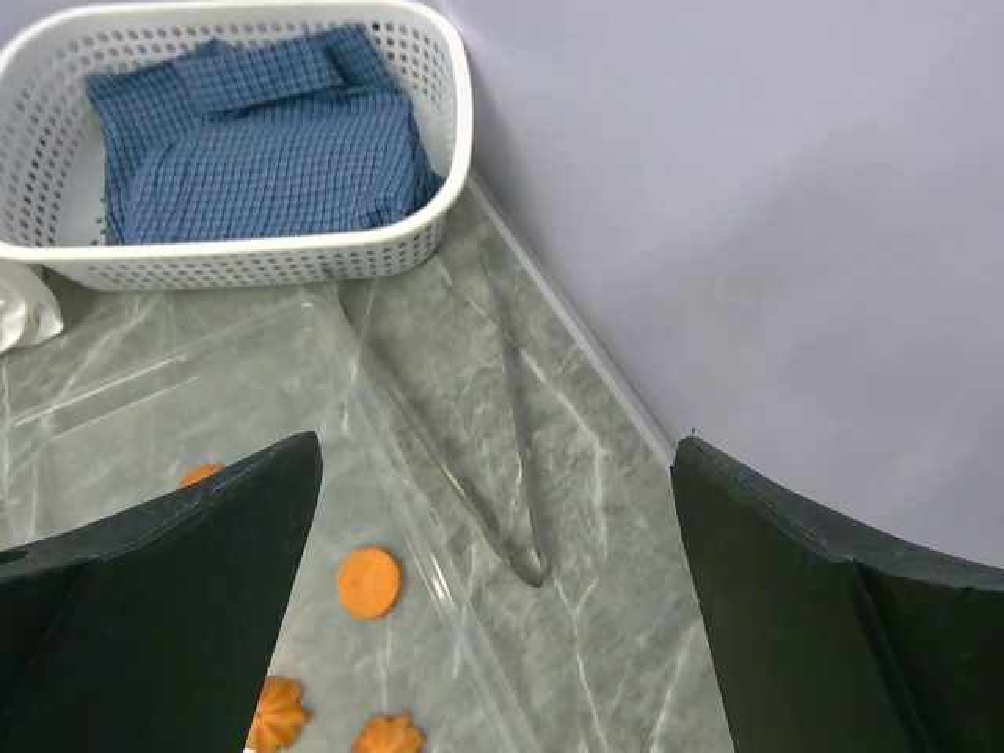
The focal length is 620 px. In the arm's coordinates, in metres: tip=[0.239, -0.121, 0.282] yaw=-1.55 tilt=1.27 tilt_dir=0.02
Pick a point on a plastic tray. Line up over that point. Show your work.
Plastic tray: at (102, 451)
Where the gripper would land: (509, 564)
Gap right in the image ≈ -0.289 m
Gap up in the image ≈ 0.073 m
Image right, in the arm's axes = (cos(yaw), sin(yaw)) = (cos(-1.55), sin(-1.55)) = (0.021, -1.000)
Image up, in the arm's axes = (-sin(yaw), cos(yaw)) = (1.000, 0.021)
Move = gap right × image right + gap up × image up = -0.289 × (0.021, -1.000) + 0.073 × (1.000, 0.021) = (0.067, 0.291) m
Target = tip + move = (0.239, -0.121) + (0.067, 0.291) = (0.306, 0.170) m
Distance to move = √(0.067² + 0.291²) = 0.299 m
Already lined up (within 0.02 m)? 0.299 ≥ 0.02, so no
